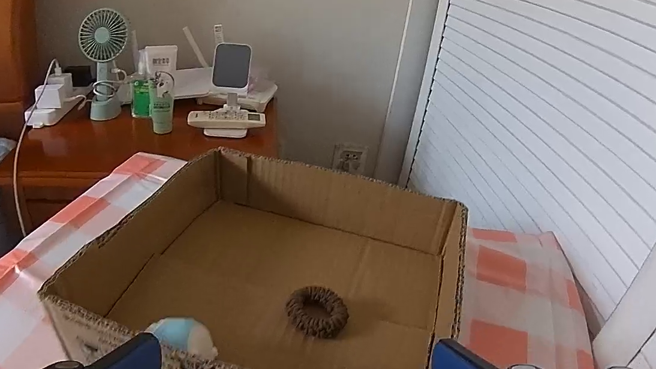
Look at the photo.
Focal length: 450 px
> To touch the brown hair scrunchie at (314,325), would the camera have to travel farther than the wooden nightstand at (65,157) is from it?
No.
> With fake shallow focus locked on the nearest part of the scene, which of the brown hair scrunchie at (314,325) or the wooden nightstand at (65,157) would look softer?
The wooden nightstand.
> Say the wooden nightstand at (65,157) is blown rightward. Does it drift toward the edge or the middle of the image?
The middle.
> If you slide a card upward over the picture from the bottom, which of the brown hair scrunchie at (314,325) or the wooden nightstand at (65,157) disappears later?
The wooden nightstand.
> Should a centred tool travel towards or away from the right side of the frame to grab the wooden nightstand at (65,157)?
Away from.
